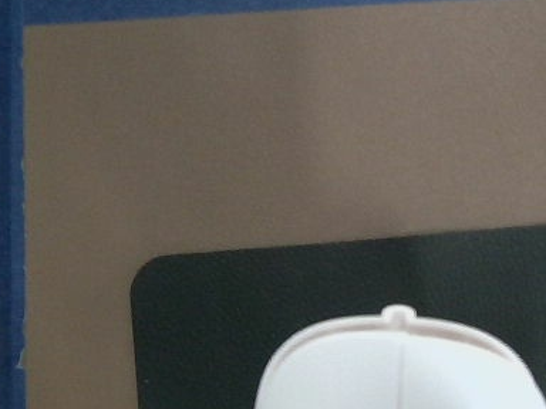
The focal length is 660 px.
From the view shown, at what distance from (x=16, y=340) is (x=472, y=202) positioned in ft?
0.443

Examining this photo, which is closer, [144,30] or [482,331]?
[482,331]

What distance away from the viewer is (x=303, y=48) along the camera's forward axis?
0.617 feet

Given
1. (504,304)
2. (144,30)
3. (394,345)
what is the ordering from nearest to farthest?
(394,345), (504,304), (144,30)

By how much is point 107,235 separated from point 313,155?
6.3cm

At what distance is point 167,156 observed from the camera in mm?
193

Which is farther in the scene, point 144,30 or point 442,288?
point 144,30

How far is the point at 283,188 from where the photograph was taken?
0.609 feet

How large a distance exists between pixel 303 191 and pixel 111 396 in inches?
3.14

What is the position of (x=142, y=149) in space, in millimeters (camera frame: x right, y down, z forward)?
(-37, -15, 194)

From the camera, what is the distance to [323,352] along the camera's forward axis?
0.461ft

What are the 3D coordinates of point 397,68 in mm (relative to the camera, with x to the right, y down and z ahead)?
(34, -37, 183)

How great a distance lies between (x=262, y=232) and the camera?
0.186 meters

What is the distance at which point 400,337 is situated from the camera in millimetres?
138

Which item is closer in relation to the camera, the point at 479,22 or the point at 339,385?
the point at 339,385

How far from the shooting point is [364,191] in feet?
0.595

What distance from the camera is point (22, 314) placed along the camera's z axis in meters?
0.196

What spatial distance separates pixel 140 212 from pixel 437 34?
9.7 centimetres

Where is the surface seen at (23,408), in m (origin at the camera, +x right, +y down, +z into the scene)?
(-0.071, 0.059, 0.194)

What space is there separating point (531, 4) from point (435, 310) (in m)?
0.087

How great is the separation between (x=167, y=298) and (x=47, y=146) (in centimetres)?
5.6

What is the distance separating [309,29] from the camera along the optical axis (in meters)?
0.188

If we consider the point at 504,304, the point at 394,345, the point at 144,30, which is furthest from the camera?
the point at 144,30
